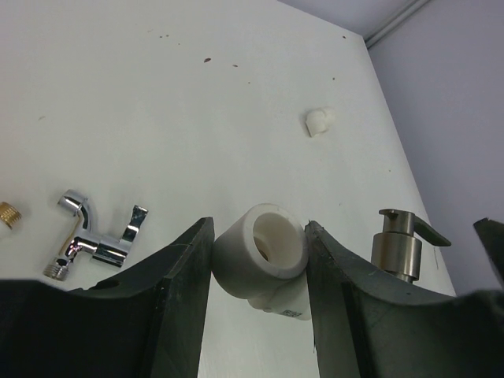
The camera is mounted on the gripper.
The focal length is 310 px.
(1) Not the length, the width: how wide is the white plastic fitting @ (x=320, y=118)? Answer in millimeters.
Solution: Maybe 60 millimeters.
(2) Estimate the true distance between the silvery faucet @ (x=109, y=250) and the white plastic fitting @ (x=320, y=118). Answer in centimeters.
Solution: The distance is about 40 centimeters.
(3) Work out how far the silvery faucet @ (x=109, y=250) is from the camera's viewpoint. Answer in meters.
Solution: The silvery faucet @ (x=109, y=250) sits about 0.29 meters away.
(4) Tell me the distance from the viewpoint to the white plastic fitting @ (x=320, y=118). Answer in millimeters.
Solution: 542 millimeters or so.
